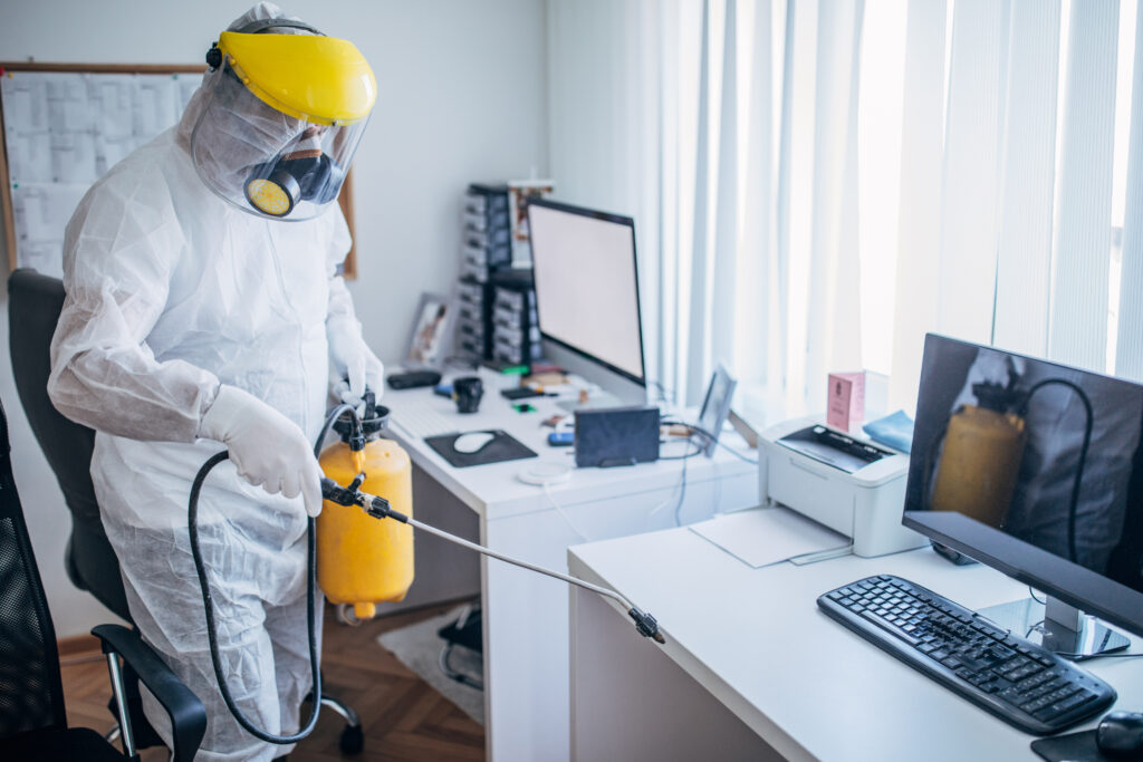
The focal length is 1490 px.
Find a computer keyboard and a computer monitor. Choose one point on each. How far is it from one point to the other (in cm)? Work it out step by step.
Computer keyboard: at (968, 655), depth: about 211.3 cm
Computer monitor: at (589, 296), depth: about 320.0 cm
Gap in the image plane: about 77.3 cm
Depth gap = 320.0 - 211.3 = 108.7 cm
Straight-line distance = sqrt(gap in the image plane^2 + depth gap^2) = sqrt(77.3^2 + 108.7^2) = 133.4 cm
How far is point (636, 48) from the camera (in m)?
3.40
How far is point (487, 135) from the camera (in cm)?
385.8
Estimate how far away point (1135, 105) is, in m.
2.23
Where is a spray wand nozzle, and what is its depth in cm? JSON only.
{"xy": [396, 515], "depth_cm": 229.5}
